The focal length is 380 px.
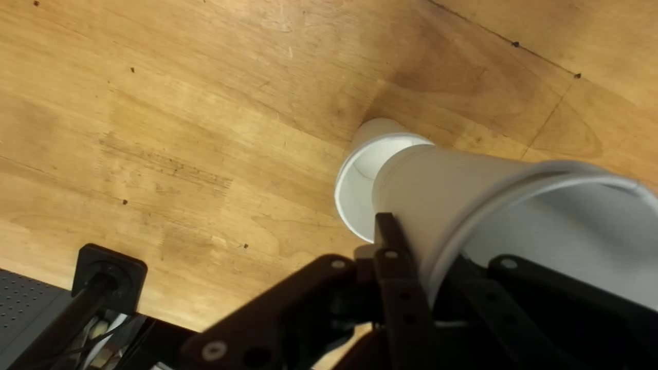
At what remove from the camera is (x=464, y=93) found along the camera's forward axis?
1.176 feet

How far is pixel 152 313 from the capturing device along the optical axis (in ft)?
1.559

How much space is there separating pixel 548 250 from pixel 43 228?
498mm

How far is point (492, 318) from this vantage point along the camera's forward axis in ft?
0.292

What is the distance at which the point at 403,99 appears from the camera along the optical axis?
0.362m

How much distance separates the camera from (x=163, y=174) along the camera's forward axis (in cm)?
39.9

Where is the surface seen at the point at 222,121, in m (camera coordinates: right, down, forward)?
(-0.107, -0.065, 0.374)

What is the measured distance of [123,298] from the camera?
1.488 feet

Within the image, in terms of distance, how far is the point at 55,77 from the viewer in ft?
1.181

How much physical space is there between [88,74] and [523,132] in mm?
424

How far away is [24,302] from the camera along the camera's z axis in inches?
45.06

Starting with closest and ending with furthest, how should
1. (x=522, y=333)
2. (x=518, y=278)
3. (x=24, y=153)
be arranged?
(x=522, y=333)
(x=518, y=278)
(x=24, y=153)

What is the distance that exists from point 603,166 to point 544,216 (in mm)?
279

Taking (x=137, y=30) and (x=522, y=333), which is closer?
(x=522, y=333)

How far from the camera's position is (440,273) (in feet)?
0.381

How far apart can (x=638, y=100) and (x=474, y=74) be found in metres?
0.159

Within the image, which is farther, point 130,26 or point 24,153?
point 24,153

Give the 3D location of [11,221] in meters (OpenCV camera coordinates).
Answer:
(-0.360, 0.038, 0.425)

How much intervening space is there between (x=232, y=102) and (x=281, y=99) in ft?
0.156

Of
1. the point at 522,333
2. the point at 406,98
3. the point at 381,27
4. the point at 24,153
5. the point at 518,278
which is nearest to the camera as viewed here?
the point at 522,333

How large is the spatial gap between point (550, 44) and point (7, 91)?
0.513 metres

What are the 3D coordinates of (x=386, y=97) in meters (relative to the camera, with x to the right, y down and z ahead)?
(0.053, -0.086, 0.361)

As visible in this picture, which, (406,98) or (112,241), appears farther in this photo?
(112,241)
